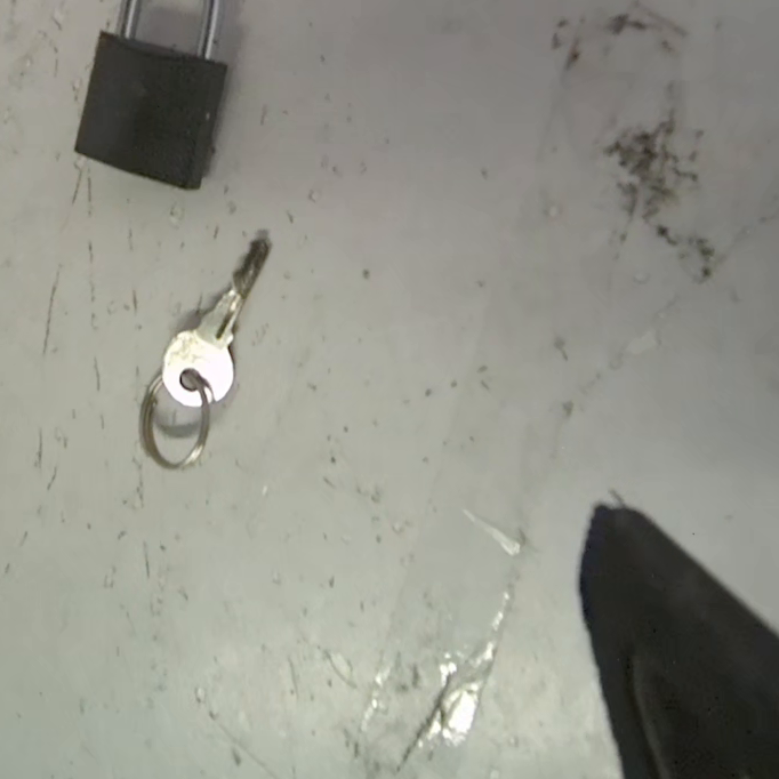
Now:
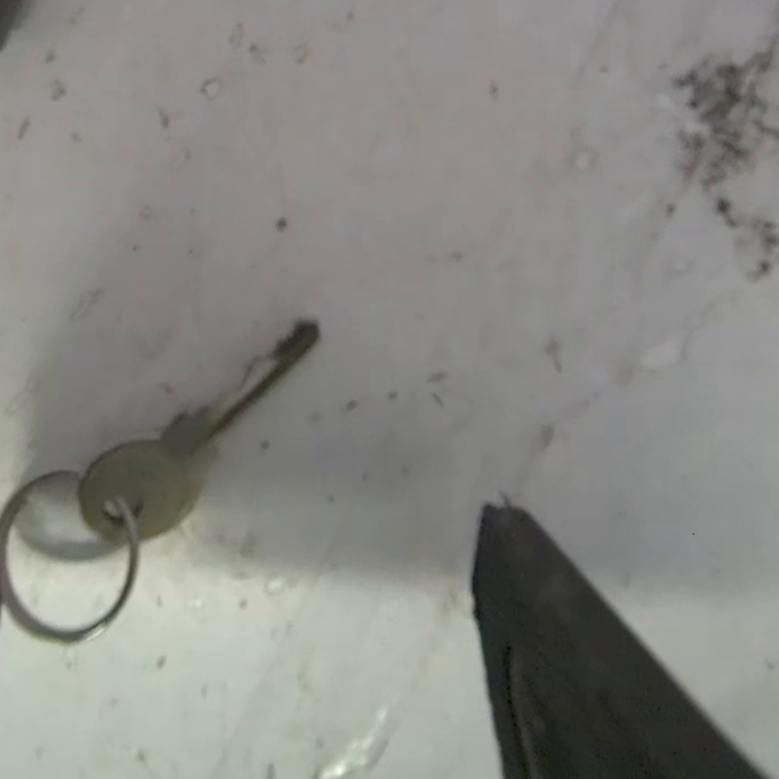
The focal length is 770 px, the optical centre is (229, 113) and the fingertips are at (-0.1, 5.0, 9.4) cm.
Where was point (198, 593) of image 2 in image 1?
[349, 531]
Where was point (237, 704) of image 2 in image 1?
[385, 617]
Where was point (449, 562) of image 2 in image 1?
[516, 509]
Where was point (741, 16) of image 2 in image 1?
[644, 100]
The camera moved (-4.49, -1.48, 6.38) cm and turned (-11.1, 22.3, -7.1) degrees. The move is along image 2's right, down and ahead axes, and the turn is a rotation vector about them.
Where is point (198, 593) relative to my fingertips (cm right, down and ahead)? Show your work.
In image 1: (349, 531)
Lens distortion: small
Without the rotation = (349, 531) rotated by (11.1, -22.3, 7.1) degrees = (6, 354)
Disparity in y = 354 − 593 = -239 px
Pixels from centre = 354 − 113 = 241 px
Depth = (focal length × move down − pixels from centre × move ahead) ÷ disparity = (770 × (-1.48) − 241 × 6.38) ÷ (-239) = (-1139.6 − 1537.58) ÷ (-239) = -2677.18 ÷ (-239) = 11.2 cm
Right of the camera ≈ -0.4 cm
Down from the camera ≈ 6.6 cm
Offset = (right, down, depth) − fingertips = (-0.4, 6.6, 11.2) − (-0.1, 5.0, 9.4) = (-0.3, 1.6, 1.8) cm
Would closing now pinch that exact spot? no
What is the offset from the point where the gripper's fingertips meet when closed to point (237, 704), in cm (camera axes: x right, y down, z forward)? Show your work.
In image 1: (385, 617)
Lens distortion: small
Without the rotation = (385, 617) rotated by (11.1, -22.3, 7.1) degrees = (31, 425)
Disparity in y = 425 − 704 = -279 px
Pixels from centre = 425 − 113 = 312 px
Depth = (focal length × move down − pixels from centre × move ahead) ÷ disparity = (770 × (-1.48) − 312 × 6.38) ÷ (-279) = (-1139.6 − 1990.56) ÷ (-279) = -3130.16 ÷ (-279) = 11.2 cm
Right of the camera ≈ 0.1 cm
Down from the camera ≈ 8.1 cm
Offset = (right, down, depth) − fingertips = (0.1, 8.1, 11.2) − (-0.1, 5.0, 9.4) = (0.2, 3.1, 1.8) cm
Would closing now pinch that exact spot? no
